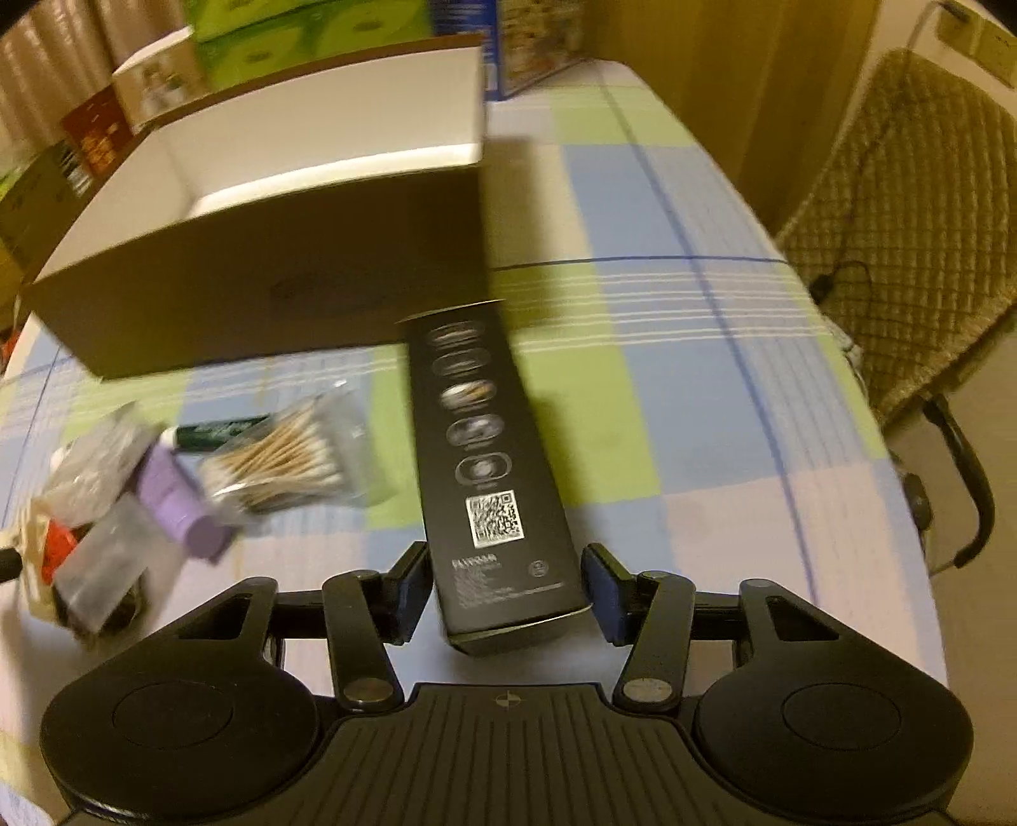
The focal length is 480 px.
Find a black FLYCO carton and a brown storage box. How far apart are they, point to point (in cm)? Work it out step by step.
Black FLYCO carton: at (503, 555), depth: about 11.4 cm
Brown storage box: at (309, 210), depth: about 18.6 cm
Gap across the image: about 16.0 cm
Depth gap = 18.6 - 11.4 = 7.2 cm
Total distance = sqrt(gap across the image^2 + depth gap^2) = sqrt(16.0^2 + 7.2^2) = 17.5 cm
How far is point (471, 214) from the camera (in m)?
0.200
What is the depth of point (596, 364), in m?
0.269
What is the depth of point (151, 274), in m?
0.201
